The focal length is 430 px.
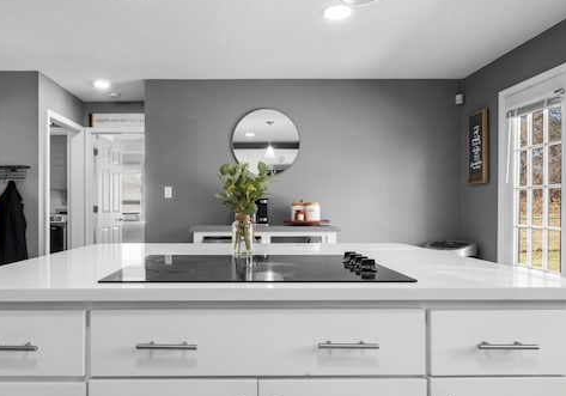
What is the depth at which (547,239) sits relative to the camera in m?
3.39

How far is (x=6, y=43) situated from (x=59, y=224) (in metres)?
2.87

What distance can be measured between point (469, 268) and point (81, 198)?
5039 mm

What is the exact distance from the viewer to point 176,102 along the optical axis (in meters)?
4.53

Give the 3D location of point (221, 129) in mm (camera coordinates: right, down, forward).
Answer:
(-641, -708, 4528)

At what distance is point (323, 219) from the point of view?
4529mm

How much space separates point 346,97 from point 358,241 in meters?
1.51

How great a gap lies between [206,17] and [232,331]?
8.55ft

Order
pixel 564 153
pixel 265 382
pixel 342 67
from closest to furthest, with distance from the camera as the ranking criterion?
pixel 265 382 → pixel 564 153 → pixel 342 67

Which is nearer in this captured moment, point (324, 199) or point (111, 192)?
point (324, 199)

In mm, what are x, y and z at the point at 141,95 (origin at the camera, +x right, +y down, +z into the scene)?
(-1675, -1214, 5124)

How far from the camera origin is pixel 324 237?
4011 mm

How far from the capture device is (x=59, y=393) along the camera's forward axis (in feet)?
3.35

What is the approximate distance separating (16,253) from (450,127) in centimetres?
452

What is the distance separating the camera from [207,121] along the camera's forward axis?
14.9ft

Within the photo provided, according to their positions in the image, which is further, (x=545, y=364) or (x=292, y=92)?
(x=292, y=92)

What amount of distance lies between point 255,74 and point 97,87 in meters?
1.81

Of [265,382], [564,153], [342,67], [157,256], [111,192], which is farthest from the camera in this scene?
[111,192]

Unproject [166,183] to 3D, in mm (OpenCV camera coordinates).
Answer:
(-1219, -147, 4509)

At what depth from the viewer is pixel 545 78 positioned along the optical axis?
3.33 meters

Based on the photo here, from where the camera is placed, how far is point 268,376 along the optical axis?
1054 mm

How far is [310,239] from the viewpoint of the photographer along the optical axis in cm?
412

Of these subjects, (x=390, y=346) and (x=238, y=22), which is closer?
(x=390, y=346)
